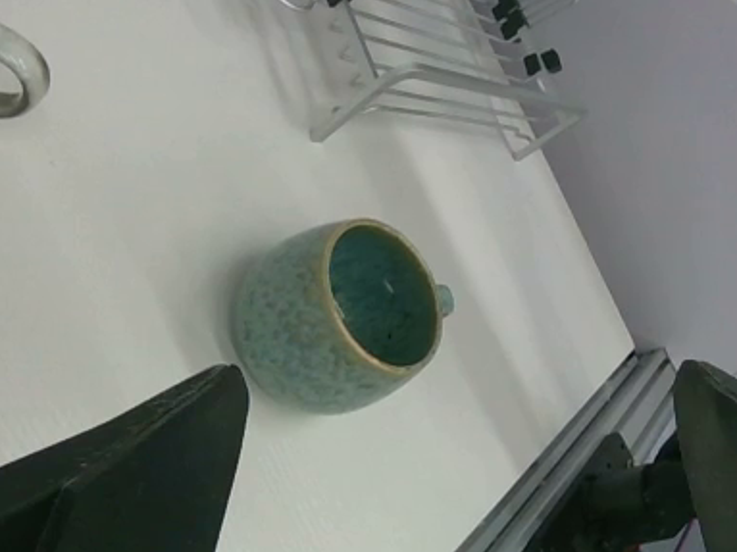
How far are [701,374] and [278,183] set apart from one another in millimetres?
410

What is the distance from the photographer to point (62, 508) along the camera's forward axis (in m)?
0.087

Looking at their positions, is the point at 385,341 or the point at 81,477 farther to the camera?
the point at 385,341

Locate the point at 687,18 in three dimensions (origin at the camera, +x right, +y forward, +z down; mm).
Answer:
(331, 749, -268)

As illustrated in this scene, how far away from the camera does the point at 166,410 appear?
0.119 m

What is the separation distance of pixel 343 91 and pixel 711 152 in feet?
1.384

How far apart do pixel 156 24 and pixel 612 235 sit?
572 mm

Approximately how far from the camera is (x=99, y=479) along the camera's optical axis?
0.095 m

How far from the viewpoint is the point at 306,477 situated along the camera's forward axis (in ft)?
1.442

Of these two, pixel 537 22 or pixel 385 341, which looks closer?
pixel 385 341

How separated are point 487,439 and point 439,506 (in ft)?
0.275

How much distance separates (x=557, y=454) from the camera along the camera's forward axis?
635 mm

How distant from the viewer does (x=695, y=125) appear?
0.774 m

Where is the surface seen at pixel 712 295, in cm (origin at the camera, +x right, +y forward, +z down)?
(39.0, 81.4, 2.2)

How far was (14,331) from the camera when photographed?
1.170ft

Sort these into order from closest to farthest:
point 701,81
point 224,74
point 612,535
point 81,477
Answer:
point 81,477
point 224,74
point 612,535
point 701,81

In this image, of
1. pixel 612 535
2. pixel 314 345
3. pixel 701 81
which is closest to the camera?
pixel 314 345

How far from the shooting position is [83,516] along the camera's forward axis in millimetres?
92

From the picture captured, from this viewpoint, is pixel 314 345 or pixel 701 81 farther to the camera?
pixel 701 81

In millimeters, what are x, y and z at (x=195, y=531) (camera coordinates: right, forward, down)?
(-28, 126, 42)

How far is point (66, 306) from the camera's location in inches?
14.87

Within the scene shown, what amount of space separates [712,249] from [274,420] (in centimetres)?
57.7

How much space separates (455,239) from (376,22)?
0.670ft
